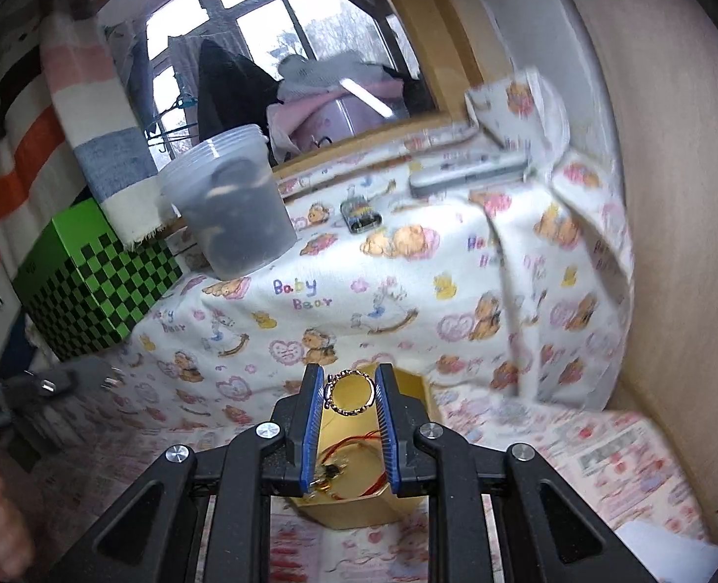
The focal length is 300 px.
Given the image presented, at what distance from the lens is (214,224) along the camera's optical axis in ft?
0.663

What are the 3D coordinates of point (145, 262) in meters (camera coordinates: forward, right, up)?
(0.263, -0.226, 0.031)

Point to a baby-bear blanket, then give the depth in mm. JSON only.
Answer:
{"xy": [399, 278], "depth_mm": 193}

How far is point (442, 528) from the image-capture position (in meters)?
0.046

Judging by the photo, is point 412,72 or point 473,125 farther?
point 412,72

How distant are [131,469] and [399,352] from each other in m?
0.346

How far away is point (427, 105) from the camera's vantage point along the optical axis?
311 millimetres

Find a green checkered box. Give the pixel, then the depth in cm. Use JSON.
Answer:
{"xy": [98, 283], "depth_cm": 19.4}

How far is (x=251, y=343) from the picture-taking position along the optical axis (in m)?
0.233

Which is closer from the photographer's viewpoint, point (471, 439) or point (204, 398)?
point (471, 439)

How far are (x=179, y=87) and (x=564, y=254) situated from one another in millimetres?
1074

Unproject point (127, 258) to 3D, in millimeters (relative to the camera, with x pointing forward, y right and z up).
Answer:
(237, -231, 34)

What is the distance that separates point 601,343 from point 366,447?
0.765ft

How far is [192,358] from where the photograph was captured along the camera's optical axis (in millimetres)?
241

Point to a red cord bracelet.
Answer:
[349, 455]

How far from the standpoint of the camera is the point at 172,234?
310 mm

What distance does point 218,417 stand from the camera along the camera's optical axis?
10.97 inches

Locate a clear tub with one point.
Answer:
[231, 209]

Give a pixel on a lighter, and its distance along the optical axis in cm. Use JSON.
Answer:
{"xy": [362, 216], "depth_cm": 20.5}

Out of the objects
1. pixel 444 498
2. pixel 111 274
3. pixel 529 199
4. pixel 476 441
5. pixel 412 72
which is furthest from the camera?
pixel 412 72

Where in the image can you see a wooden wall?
(670, 209)

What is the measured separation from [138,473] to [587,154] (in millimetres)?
542

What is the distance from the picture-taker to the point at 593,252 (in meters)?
0.181
